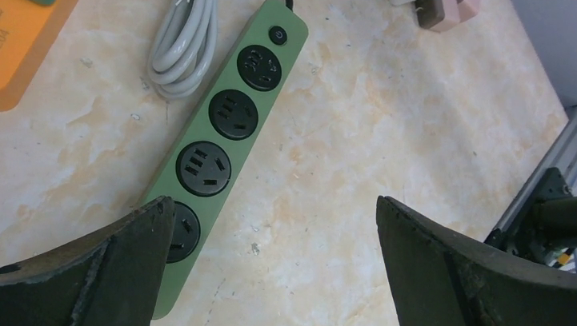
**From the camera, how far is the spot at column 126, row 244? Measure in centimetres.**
10.0 cm

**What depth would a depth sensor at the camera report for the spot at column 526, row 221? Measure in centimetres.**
44.4 cm

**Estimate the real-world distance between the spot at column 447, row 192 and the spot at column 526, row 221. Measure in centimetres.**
13.8 cm

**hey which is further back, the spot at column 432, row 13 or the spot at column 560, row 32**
the spot at column 560, row 32

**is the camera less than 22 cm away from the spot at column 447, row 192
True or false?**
false

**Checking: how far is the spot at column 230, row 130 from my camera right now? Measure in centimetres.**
23.4 cm

